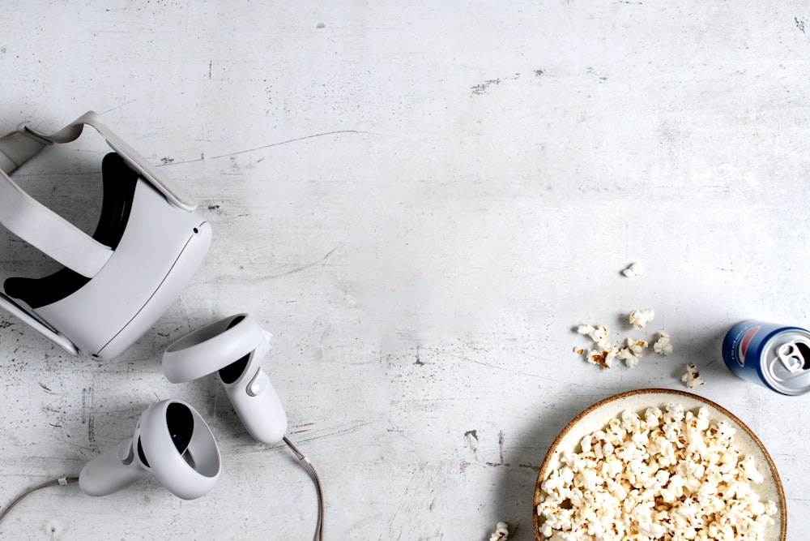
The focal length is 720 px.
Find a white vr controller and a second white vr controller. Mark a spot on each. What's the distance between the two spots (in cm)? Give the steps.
White vr controller: at (159, 455), depth ≈ 63.2 cm
Second white vr controller: at (234, 371), depth ≈ 68.7 cm
Offset across the image ≈ 8.4 cm
Depth offset = 68.7 - 63.2 = 5.5 cm
Total distance = √(offset across the image² + depth offset²) = √(8.4² + 5.5²) = 10.0 cm
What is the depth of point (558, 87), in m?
0.751
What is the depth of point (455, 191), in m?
0.748
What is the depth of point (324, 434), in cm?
74.2
